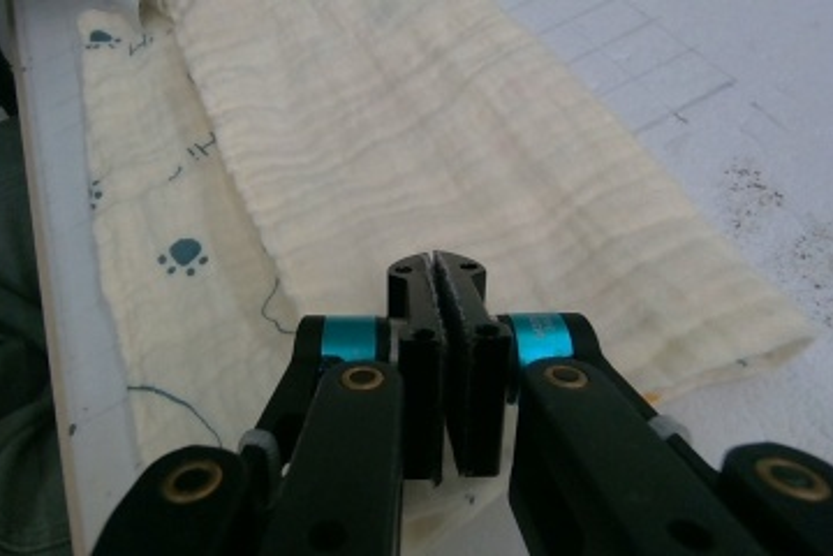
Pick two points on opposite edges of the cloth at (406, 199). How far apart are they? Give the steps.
Physical size ≈ 19.8 cm
Opposite edges: (95, 228), (664, 176)
Size in pixels = √((664 − 95)² + (228 − 176)²) = 571 px
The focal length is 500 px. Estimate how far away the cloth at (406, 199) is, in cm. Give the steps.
Distance = focal length × physical size ÷ size in pixels = 500 × 19.8 ÷ 571 = 17.3 cm
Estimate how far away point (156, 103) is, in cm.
21.7
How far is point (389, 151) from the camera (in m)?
0.18
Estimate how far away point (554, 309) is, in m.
0.14
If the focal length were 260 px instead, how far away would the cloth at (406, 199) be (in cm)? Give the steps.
Distance = focal length × physical size ÷ size in pixels = 260 × 19.8 ÷ 571 = 9.0 cm
